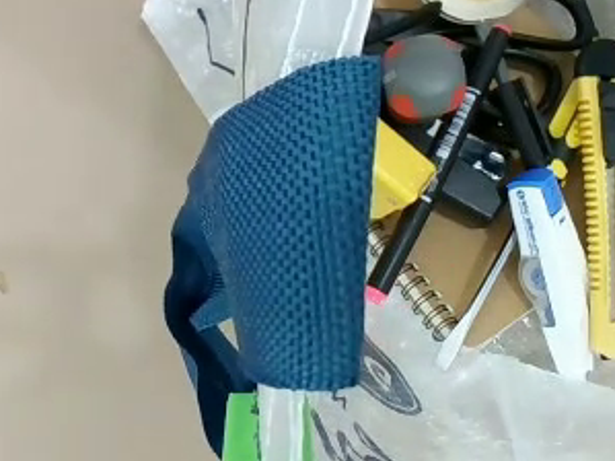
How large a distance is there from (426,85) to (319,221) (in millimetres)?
183

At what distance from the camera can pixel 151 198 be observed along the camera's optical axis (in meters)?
0.349

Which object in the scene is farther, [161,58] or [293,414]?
[161,58]

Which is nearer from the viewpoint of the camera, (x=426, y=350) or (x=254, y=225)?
(x=254, y=225)

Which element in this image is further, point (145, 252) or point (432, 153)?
point (145, 252)

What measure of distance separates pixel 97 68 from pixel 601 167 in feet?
0.766

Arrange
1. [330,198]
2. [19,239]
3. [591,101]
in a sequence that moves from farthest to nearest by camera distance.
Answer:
1. [19,239]
2. [591,101]
3. [330,198]

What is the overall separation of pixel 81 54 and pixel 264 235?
0.922 feet

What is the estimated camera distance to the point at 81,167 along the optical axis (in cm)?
34.5

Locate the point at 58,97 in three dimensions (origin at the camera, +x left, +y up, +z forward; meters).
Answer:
(0.120, 0.064, 0.343)

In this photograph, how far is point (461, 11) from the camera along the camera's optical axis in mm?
274

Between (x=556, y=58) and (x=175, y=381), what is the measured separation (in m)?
0.228

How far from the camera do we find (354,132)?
0.298ft

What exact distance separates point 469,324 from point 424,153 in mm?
78

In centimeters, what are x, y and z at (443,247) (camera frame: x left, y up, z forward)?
(-5.6, -0.7, 30.7)

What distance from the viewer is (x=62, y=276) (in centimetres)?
34.5

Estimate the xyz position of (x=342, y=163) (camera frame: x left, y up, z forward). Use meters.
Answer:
(-0.004, 0.008, 0.092)

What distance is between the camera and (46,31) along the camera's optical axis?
0.341 meters

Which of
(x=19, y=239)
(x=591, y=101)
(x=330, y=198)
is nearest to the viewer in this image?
(x=330, y=198)

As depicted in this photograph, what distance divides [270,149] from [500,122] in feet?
0.703

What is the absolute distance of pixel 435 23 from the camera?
0.924 feet

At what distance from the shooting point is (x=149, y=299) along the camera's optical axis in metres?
0.349

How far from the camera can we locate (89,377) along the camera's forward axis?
1.140 ft
